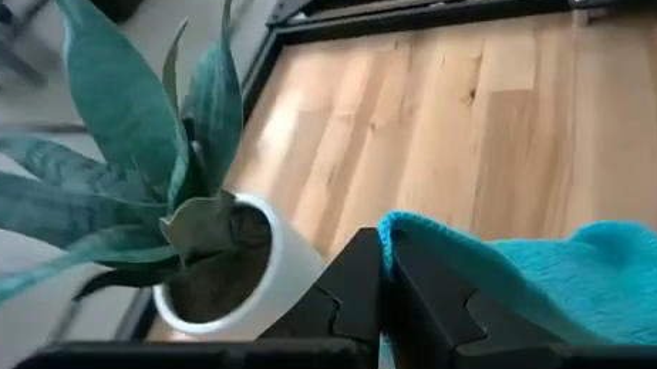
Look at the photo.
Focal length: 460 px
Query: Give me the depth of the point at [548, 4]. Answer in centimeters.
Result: It's about 39.3 cm away.
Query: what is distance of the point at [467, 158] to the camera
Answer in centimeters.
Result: About 35.3 cm from the camera.
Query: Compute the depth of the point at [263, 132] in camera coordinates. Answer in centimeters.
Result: It's roughly 47.9 cm from the lens.
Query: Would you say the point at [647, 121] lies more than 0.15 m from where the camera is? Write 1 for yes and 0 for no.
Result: 1
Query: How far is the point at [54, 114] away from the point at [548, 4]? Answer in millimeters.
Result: About 3150 mm apart.
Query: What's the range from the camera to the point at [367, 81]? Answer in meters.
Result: Maybe 0.453 m.
